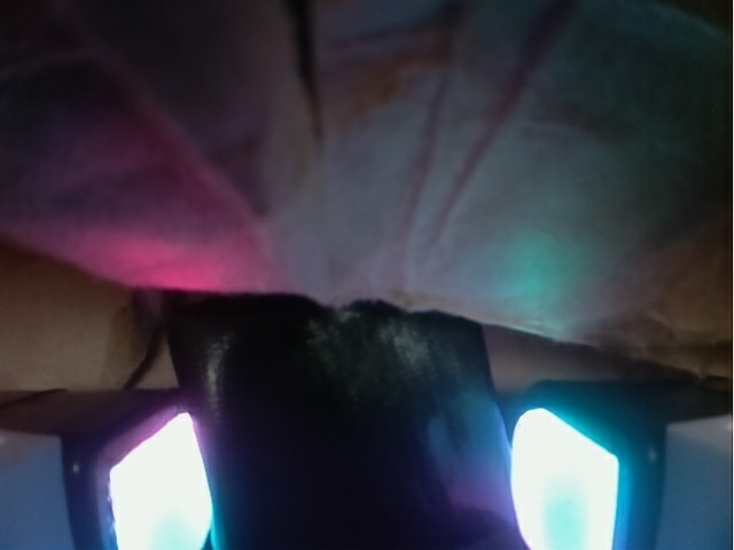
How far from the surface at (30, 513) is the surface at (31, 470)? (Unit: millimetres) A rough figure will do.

The actual distance between the surface at (31, 470) and the surface at (30, 513) is close to 6 millimetres.

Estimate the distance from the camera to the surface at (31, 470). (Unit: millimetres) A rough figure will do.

The surface at (31, 470) appears at a camera distance of 40 millimetres.

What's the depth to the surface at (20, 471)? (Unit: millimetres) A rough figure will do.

The range from the camera to the surface at (20, 471) is 39 millimetres.

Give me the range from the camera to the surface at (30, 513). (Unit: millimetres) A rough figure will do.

From the viewpoint of this photo, the surface at (30, 513) is 40 millimetres away.

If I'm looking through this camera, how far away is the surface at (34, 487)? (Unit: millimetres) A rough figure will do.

The distance between the lens and the surface at (34, 487) is 40 millimetres.

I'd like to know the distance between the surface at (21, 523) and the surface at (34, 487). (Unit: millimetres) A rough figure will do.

A straight line from the surface at (21, 523) to the surface at (34, 487) would be 6 millimetres long.

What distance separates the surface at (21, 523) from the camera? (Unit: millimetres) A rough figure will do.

From the lens, the surface at (21, 523) is about 40 millimetres away.

